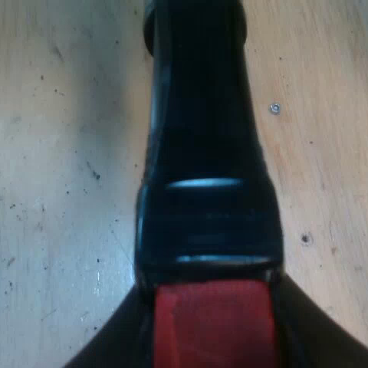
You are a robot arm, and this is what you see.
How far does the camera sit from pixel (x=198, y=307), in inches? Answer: 3.2
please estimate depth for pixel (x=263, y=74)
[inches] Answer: 10.0
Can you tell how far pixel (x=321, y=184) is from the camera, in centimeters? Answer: 23.6
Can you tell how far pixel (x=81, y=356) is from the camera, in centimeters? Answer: 7.8
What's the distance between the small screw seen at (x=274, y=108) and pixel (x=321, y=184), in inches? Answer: 1.9
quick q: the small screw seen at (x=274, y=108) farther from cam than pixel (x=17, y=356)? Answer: Yes.
